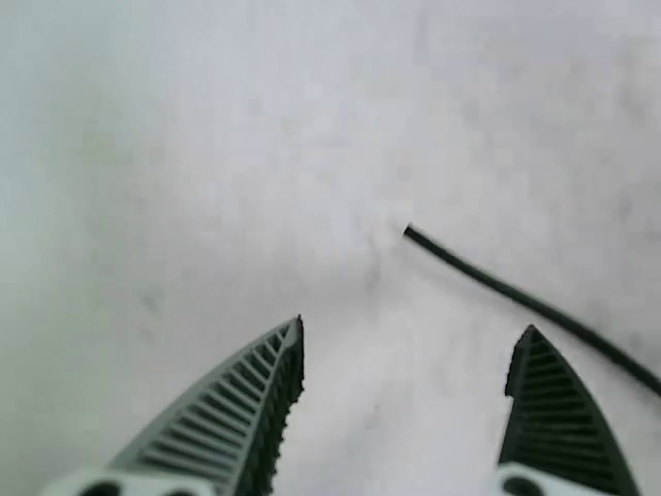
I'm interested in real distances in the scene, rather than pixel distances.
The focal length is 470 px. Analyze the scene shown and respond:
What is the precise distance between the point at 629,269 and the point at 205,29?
15.8cm

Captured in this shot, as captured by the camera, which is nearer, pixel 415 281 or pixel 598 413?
pixel 598 413

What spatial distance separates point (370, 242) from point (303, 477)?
8.3cm

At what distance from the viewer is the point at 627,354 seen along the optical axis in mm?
145

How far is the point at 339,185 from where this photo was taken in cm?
15.7

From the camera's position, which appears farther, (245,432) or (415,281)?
(415,281)

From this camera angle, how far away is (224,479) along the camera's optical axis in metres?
0.080

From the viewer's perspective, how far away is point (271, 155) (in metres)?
0.159

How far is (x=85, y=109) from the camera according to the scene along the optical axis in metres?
0.168

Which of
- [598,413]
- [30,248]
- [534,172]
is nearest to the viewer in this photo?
[598,413]

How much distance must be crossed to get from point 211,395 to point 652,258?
13.6 centimetres

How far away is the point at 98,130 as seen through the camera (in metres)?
0.167

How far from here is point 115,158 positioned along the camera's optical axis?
0.547 feet

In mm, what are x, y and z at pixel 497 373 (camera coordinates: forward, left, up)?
(152, -57, -42)

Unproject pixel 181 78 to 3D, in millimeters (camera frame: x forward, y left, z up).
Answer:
(163, 48, 57)

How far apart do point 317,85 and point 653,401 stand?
147 mm

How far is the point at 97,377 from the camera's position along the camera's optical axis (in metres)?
0.168
